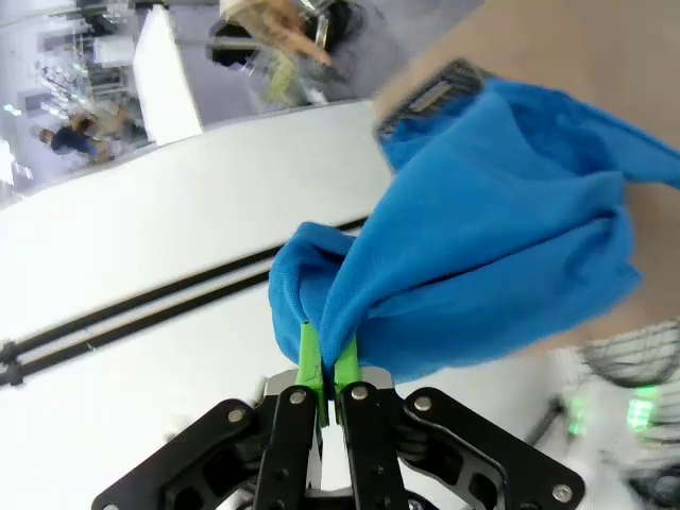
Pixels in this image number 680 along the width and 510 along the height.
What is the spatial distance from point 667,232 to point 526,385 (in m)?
1.07

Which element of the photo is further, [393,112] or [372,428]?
[393,112]

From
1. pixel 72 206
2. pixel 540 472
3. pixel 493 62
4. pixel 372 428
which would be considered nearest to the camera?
pixel 540 472

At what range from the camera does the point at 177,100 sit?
150.5 centimetres

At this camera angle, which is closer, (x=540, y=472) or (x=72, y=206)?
(x=540, y=472)

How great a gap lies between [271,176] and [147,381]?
74.6 cm

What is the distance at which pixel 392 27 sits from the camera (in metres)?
1.58

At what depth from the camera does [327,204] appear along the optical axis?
122.4 cm

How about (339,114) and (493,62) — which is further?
(339,114)

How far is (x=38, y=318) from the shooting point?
803 mm

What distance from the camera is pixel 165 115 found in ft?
5.42

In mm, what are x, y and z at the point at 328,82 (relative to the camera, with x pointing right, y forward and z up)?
(-65, 1983, 1013)

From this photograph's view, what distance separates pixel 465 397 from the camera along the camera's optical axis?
1109 mm

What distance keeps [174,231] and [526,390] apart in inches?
53.79

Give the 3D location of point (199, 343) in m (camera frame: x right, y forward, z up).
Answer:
(-0.374, 0.963, -0.209)

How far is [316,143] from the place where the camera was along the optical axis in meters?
1.42

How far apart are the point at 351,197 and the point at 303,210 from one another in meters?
0.18

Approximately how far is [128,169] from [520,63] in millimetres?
1135

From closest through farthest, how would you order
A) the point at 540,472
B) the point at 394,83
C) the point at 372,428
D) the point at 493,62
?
the point at 540,472 < the point at 372,428 < the point at 493,62 < the point at 394,83

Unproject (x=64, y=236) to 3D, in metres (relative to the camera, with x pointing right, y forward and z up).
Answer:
(-0.807, 0.925, 0.083)

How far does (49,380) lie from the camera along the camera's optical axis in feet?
2.50

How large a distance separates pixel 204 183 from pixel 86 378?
2.259ft

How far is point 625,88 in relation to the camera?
1.339 ft
